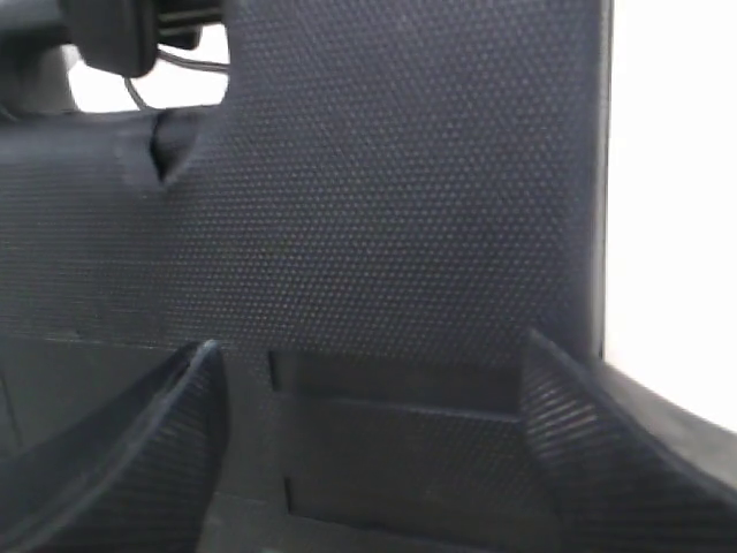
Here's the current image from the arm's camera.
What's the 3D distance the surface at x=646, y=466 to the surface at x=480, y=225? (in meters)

0.059

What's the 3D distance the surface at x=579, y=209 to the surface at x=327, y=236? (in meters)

0.053

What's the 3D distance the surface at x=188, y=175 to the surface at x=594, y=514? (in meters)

0.106

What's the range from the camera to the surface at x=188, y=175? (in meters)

0.133

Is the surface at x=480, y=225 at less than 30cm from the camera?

Yes.

